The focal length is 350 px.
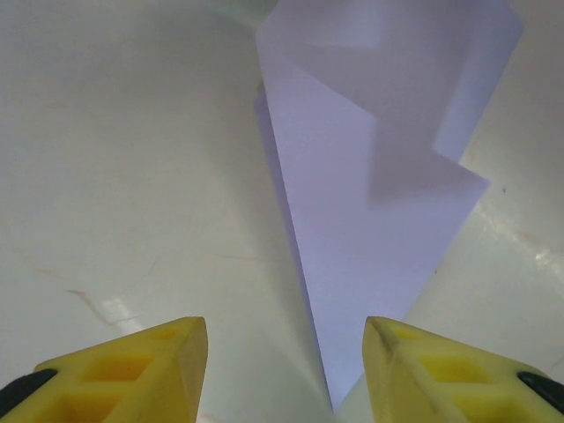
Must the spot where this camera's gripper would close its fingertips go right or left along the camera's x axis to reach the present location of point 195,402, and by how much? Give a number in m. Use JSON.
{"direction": "left", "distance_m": 0.022}

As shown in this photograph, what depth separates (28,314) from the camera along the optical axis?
15.2cm

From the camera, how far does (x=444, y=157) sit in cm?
15.2

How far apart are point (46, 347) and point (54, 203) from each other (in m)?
0.068

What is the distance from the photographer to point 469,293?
13.2 centimetres

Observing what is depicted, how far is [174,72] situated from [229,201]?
0.085 metres

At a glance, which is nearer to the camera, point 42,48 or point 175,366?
point 175,366

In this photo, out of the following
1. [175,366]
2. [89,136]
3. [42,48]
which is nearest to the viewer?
[175,366]

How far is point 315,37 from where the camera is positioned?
0.184 metres

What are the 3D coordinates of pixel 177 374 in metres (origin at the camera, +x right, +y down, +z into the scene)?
(-0.021, 0.033, 0.070)

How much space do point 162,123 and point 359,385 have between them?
0.150m

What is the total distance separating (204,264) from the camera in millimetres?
149

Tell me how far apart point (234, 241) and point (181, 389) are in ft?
0.268

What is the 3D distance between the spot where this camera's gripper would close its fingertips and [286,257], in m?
0.054

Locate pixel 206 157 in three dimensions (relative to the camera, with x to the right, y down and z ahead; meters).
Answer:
(-0.036, -0.026, 0.167)

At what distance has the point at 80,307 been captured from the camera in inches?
5.89

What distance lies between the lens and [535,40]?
0.547ft

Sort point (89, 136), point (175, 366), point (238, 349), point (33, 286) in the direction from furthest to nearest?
point (89, 136)
point (33, 286)
point (238, 349)
point (175, 366)

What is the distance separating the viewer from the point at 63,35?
21.0 cm

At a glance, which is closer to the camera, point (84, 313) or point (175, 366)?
point (175, 366)

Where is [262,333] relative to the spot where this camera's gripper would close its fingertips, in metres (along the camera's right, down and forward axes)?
(-0.009, 0.015, 0.043)

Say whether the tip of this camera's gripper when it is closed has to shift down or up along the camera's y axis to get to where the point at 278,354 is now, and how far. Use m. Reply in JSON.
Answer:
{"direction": "down", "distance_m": 0.022}

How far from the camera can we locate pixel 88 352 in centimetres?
7.1

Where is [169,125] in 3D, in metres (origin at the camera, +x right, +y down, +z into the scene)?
(-0.057, -0.044, 0.177)

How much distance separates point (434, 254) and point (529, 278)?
35 mm

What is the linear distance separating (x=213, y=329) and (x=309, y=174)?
3.07 inches

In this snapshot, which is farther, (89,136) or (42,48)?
(42,48)
